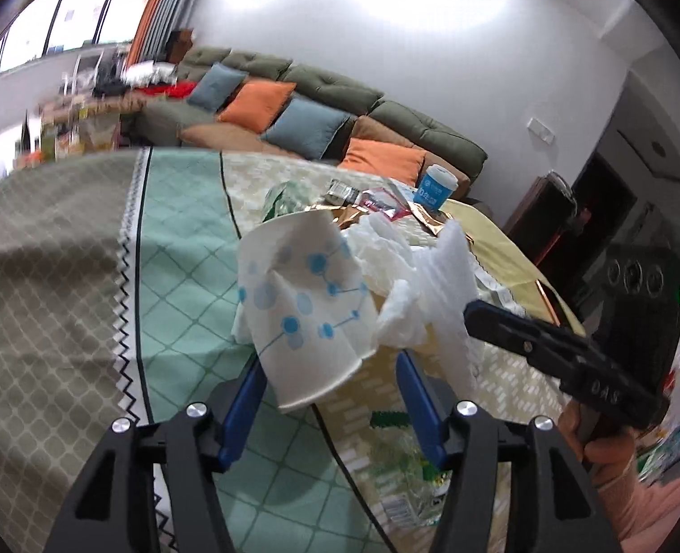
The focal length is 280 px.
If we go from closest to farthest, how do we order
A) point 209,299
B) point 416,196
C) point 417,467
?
point 417,467 < point 209,299 < point 416,196

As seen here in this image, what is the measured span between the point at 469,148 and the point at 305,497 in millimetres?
1626

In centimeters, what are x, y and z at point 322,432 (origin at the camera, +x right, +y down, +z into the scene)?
(-0.8, 7.9, 12.4)

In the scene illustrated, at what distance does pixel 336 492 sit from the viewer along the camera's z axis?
0.102m

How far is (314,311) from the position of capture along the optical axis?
111 millimetres

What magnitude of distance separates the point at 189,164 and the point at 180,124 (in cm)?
151.0

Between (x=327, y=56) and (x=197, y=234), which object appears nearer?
(x=197, y=234)

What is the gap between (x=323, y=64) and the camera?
5.098 feet

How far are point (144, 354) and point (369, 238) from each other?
0.148m

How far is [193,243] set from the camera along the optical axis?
0.174 metres

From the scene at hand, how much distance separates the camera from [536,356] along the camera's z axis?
11.4 centimetres

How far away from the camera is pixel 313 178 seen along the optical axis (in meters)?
0.335

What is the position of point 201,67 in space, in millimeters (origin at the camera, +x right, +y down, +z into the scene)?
(-1216, -1878, 1699)

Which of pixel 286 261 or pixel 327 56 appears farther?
pixel 327 56

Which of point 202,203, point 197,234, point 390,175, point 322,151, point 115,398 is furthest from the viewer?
point 322,151

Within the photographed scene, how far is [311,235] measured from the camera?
0.382 ft

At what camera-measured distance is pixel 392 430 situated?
0.458ft

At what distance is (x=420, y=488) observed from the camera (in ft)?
0.379

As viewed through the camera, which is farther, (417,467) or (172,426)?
(417,467)

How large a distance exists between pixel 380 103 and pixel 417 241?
1499 mm

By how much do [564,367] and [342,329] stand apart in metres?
0.112

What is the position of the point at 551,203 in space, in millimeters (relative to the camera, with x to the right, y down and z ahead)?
(1151, -405, 1138)

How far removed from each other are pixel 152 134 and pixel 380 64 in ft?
5.227
